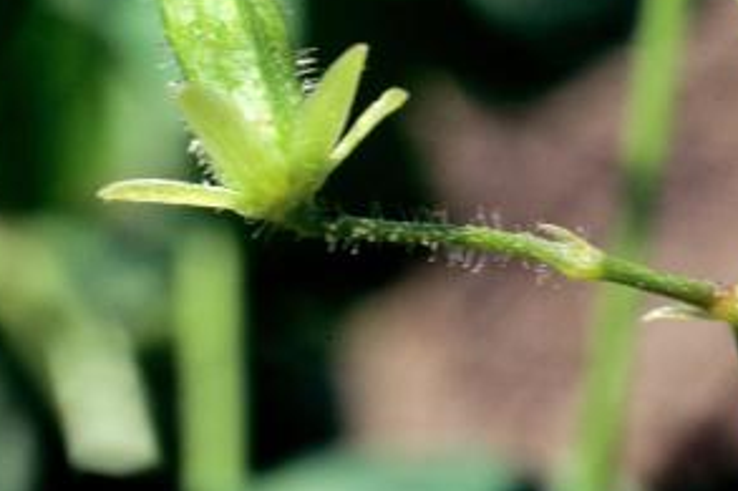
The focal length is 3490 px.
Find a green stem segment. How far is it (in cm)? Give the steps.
Position in the image: (522, 250)
Endpoints: (295, 225), (719, 290)
Span in pixels = sqrt((719 - 295)**2 + (290 - 225)**2) = 429 px
Physical span ~ 1.1 cm
Depth = focal length * physical span / span in pixels = 3490 * 1.1 / 429 = 8.9 cm
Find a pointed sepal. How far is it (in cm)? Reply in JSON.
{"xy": [172, 195], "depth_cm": 9.1}
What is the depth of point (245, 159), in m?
0.091
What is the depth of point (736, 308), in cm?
9.2
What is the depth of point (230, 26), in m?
0.092
